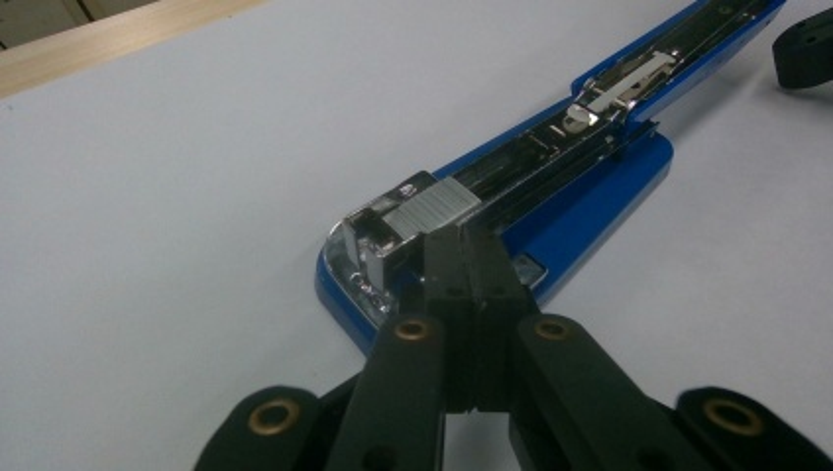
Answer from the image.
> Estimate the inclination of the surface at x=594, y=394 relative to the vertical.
about 60 deg
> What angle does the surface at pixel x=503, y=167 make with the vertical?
about 80 deg
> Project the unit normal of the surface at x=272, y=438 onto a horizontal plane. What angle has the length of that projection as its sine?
about 32 deg
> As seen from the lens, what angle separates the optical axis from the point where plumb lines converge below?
about 37 deg
